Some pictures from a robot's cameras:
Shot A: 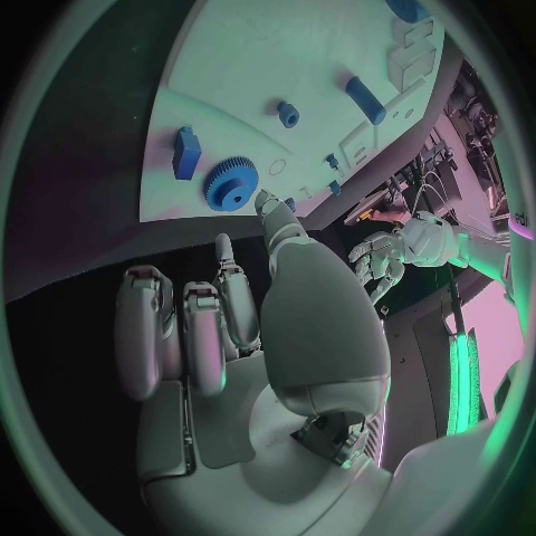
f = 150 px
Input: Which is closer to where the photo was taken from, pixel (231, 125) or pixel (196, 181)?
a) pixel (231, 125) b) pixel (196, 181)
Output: a)
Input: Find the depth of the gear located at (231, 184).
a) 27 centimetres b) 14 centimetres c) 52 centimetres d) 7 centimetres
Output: b)
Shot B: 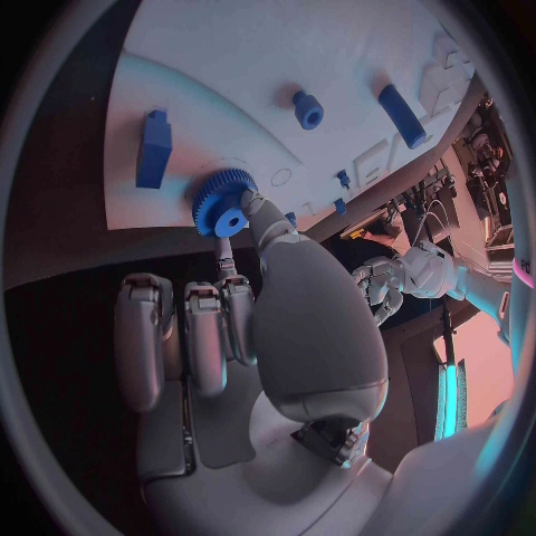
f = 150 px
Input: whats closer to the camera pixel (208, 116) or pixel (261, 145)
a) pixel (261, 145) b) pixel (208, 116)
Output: b)
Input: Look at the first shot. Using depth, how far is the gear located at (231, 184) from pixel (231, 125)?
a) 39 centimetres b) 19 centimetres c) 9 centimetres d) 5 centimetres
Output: d)
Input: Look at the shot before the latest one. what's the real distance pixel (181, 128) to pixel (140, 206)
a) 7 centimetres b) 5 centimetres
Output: a)
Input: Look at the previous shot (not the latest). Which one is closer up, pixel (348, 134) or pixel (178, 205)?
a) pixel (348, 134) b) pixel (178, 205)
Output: b)
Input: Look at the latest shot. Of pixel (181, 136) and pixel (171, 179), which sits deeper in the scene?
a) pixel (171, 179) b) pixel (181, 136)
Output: a)
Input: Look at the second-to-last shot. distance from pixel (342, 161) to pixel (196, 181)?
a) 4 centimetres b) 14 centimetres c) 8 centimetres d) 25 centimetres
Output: d)
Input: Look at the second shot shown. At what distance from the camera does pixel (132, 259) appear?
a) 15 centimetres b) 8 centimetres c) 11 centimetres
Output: a)
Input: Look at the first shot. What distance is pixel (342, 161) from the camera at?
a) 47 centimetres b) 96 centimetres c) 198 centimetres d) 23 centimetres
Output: d)
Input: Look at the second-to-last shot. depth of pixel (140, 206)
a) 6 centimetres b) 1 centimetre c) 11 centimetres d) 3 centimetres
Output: c)
